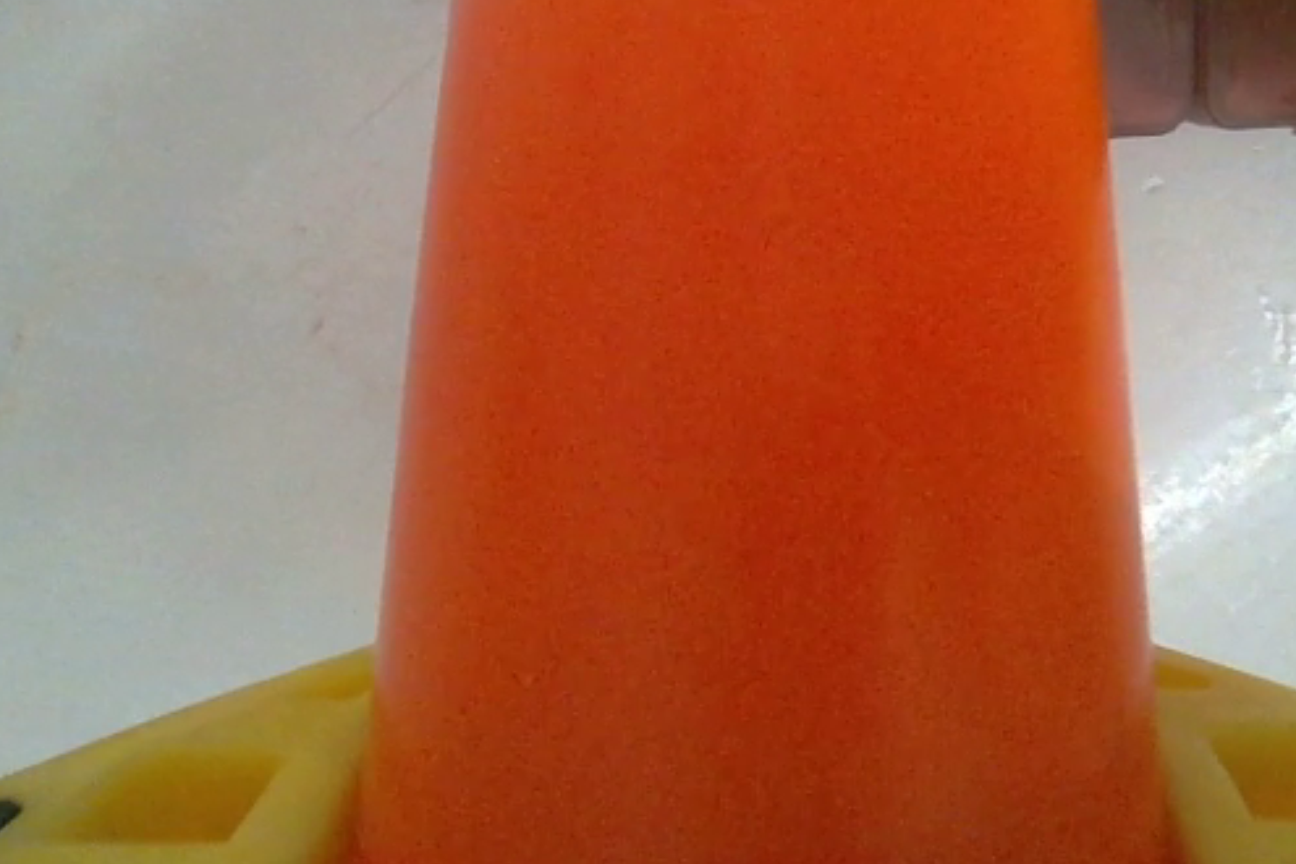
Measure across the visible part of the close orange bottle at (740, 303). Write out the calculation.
True size ≈ 4.8 cm
Endpoints: (414, 303), (1116, 303)
Size in the image = 1116 - 414 = 702 px
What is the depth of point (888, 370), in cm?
6.0
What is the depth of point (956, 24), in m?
0.067
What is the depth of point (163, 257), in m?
0.137
